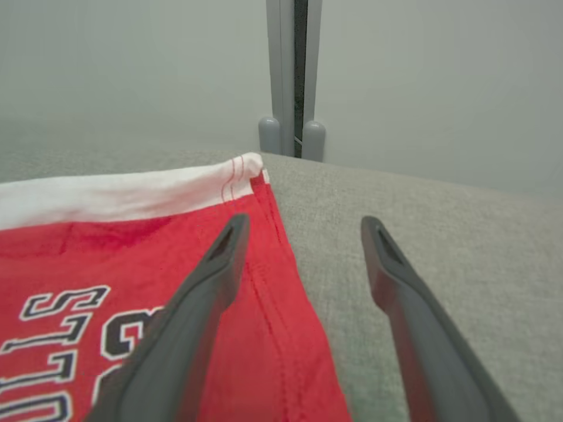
**How far away does the spot at pixel (361, 126) sit from the point where this was shot?
1: 4 cm
2: 21 cm
3: 10 cm
4: 45 cm**
4: 45 cm

**Where along the depth axis is the spot at pixel (241, 25), counting from the camera?
1: 63 cm
2: 40 cm**
2: 40 cm

**Given the spot at pixel (340, 105) and the spot at pixel (390, 263), return the one farther from the camera.
1: the spot at pixel (390, 263)
2: the spot at pixel (340, 105)**
2: the spot at pixel (340, 105)

**depth from camera for the spot at pixel (328, 43)
1: 69 cm
2: 22 cm
3: 39 cm
4: 12 cm**
3: 39 cm

